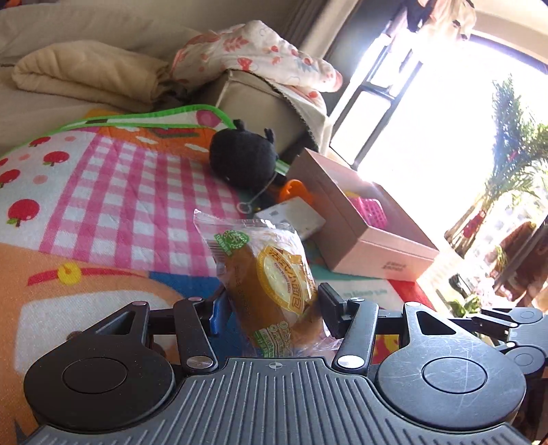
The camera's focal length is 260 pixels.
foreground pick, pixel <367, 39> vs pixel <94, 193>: pixel <94, 193>
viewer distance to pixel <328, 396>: 4.8 cm
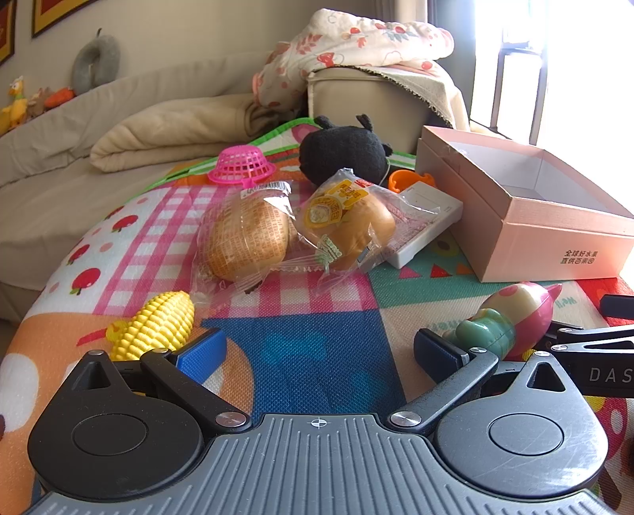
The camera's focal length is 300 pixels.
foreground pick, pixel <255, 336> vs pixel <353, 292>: pixel <255, 336>
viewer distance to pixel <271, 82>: 47.5 cm
